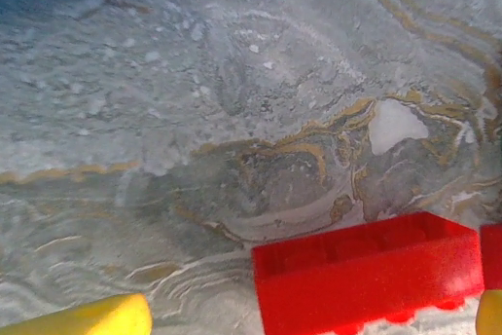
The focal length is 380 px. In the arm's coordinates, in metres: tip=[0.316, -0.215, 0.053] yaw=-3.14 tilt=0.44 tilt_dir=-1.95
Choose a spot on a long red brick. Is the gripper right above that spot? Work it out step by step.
Long red brick: at (365, 278)
Where the gripper would land: (306, 303)
Gap right in the image ≈ 0.016 m
Gap up in the image ≈ 0.006 m
Image right, in the arm's axes = (cos(yaw), sin(yaw)) = (cos(-3.14), sin(-3.14)) = (-1.000, -0.002)
Image up, in the arm's axes = (-sin(yaw), cos(yaw)) = (0.002, -1.000)
Move = gap right * image right + gap up * image up = 0.016 * (-1.000, -0.002) + 0.006 * (0.002, -1.000) = (-0.016, -0.006) m
Target = tip + move = (0.316, -0.215) + (-0.016, -0.006) = (0.300, -0.221) m
Length of the move = sqrt((-0.016)^2 + (-0.006)^2) = 0.017 m
Lined up (within 0.02 m)? 0.017 < 0.02, so yes
